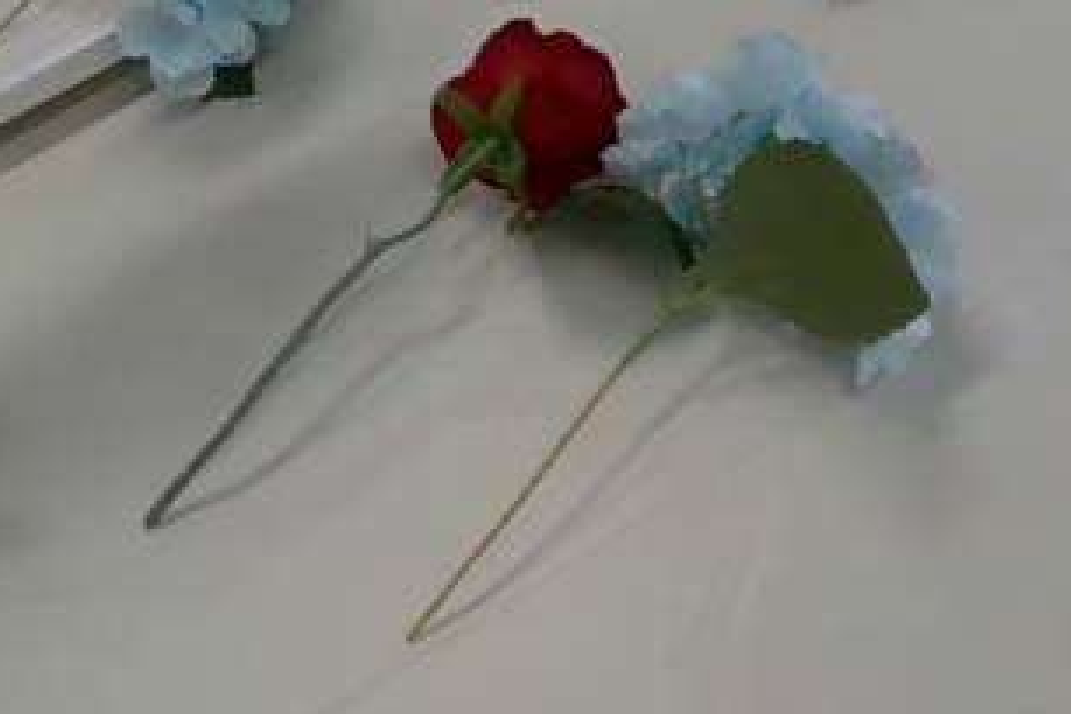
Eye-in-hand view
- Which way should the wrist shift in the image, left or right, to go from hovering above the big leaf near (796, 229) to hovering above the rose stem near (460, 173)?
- Left
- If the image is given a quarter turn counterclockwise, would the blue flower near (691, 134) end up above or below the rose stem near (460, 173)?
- Above
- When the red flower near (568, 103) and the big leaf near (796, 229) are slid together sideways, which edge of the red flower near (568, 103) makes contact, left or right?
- Right
